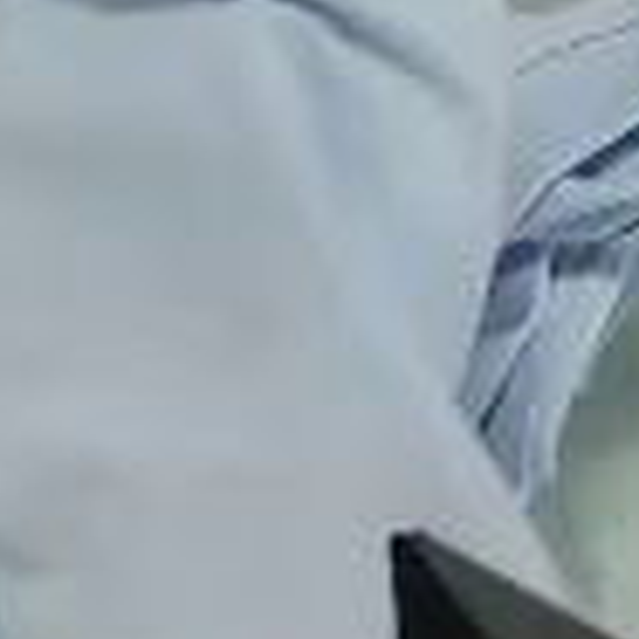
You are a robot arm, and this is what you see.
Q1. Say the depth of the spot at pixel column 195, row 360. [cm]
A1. 33.6 cm

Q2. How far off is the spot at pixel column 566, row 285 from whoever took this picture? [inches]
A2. 13.4 in

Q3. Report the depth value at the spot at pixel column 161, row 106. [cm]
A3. 33.7 cm

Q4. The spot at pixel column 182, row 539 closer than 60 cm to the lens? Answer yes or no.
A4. yes

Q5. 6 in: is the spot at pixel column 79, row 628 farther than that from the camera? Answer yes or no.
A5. yes

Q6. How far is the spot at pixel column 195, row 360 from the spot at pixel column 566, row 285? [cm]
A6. 7.9 cm

